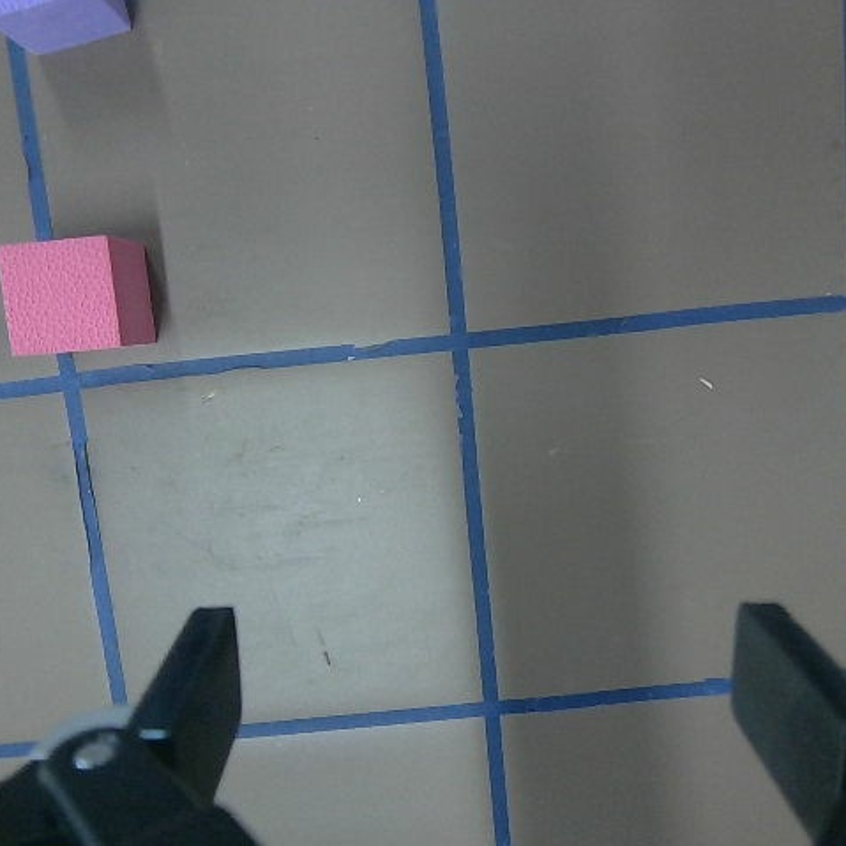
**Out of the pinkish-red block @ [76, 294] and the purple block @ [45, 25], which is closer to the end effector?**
the pinkish-red block

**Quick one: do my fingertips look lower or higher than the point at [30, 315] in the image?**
lower

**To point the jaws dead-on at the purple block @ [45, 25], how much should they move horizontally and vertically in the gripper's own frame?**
left 22.3 cm; up 18.7 cm

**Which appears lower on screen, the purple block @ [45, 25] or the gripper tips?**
the gripper tips

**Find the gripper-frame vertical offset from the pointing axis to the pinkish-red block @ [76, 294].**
up 4.6 cm

